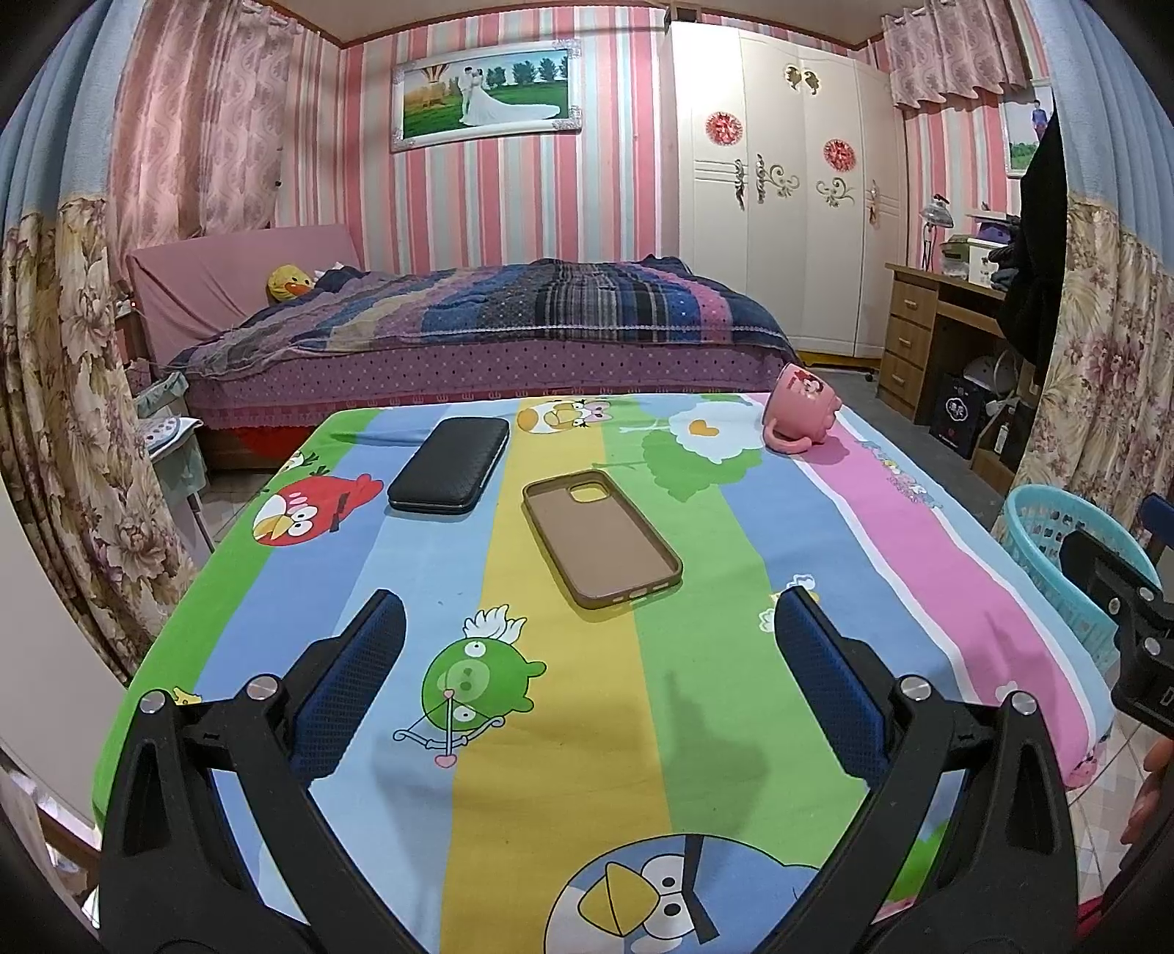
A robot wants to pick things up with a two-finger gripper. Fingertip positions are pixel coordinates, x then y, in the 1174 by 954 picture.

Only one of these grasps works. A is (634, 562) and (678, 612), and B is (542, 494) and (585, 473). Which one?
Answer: A

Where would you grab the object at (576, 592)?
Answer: [[611, 520], [654, 504]]

